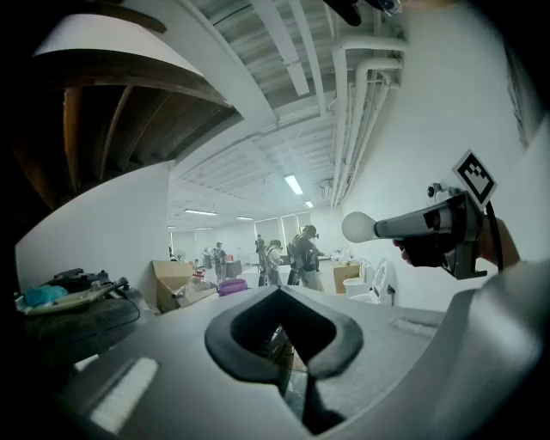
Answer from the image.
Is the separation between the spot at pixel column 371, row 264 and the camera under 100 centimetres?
no
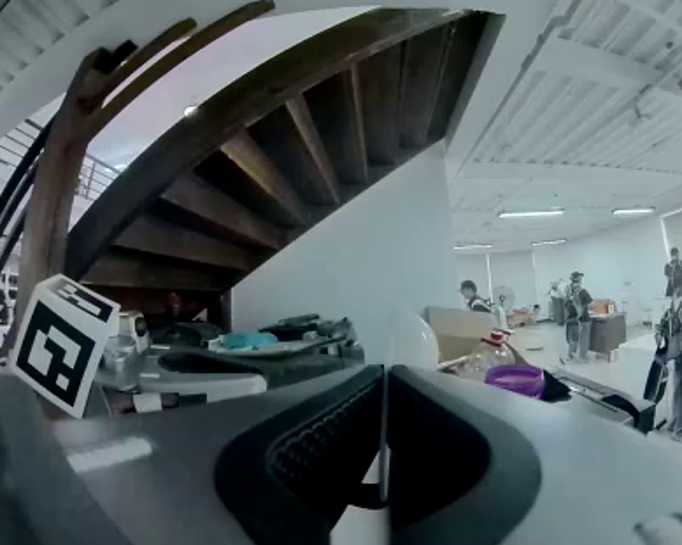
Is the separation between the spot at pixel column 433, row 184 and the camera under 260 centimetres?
yes
